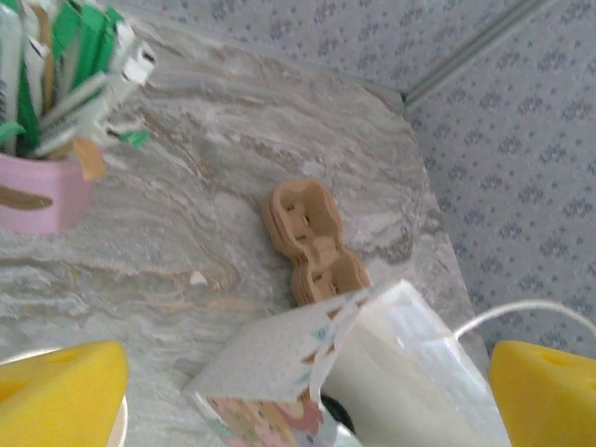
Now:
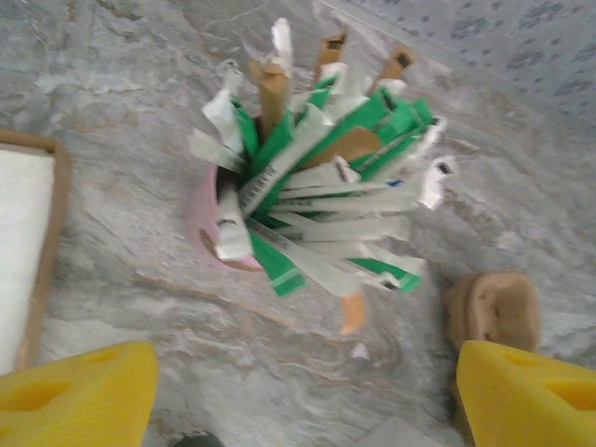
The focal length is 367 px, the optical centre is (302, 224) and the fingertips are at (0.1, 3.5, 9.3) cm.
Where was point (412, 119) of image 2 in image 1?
[104, 20]
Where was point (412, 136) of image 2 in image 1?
[106, 31]
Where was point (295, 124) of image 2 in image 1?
out of view
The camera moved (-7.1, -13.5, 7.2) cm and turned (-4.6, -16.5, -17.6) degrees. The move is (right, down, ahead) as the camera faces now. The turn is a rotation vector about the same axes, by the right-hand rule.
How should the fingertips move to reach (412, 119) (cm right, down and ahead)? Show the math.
Same point in image 1: (104, 20)
Lens distortion: small
With the camera's turn undone = (104, 20) rotated by (4.6, 16.5, 17.6) degrees = (287, -35)
Parallax in y = -35 - 119 = -154 px
Pixels from centre = -35 - 224 = -259 px
Depth = (focal length · move down - pixels from centre · move ahead) / parallax = (367 · (-13.5) - (-259) · 7.2) / (-154) = (-4954.5 - (-1864.8)) / (-154) = -3089.7 / (-154) = 20.1 cm
Right of the camera = (x - centre x) · depth / focal length = (412 - 302) · 20.1 / 367 = 6.0 cm
Down from the camera = (y - centre y) · depth / focal length = (119 - 224) · 20.1 / 367 = -5.8 cm
Offset = (right, down, depth) - fingertips = (6.0, -5.8, 20.1) - (0.1, 3.5, 9.3) = (5.9, -9.3, 10.8) cm
Between the fingers? no
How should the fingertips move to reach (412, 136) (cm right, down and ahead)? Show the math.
Same point in image 1: (106, 31)
Lens distortion: small
With the camera's turn undone = (106, 31) rotated by (4.6, 16.5, 17.6) degrees = (286, -24)
Parallax in y = -24 - 136 = -160 px
Pixels from centre = -24 - 224 = -248 px
Depth = (focal length · move down - pixels from centre · move ahead) / parallax = (367 · (-13.5) - (-248) · 7.2) / (-160) = (-4954.5 - (-1785.6)) / (-160) = -3168.9 / (-160) = 19.8 cm
Right of the camera = (x - centre x) · depth / focal length = (412 - 302) · 19.8 / 367 = 5.9 cm
Down from the camera = (y - centre y) · depth / focal length = (136 - 224) · 19.8 / 367 = -4.7 cm
Offset = (right, down, depth) - fingertips = (5.9, -4.7, 19.8) - (0.1, 3.5, 9.3) = (5.8, -8.2, 10.5) cm
Between the fingers? no
